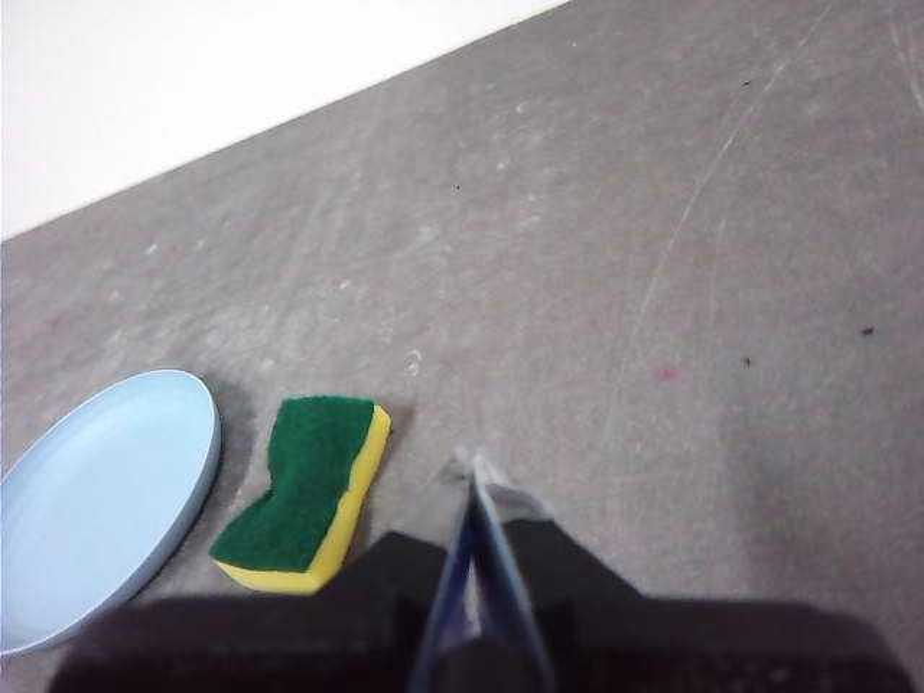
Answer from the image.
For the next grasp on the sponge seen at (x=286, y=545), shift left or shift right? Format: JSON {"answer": "left"}
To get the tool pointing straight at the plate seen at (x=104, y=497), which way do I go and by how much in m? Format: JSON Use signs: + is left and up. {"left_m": 0.249, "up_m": -0.184}
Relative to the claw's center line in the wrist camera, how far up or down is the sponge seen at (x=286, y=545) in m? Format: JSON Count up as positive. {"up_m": -0.130}
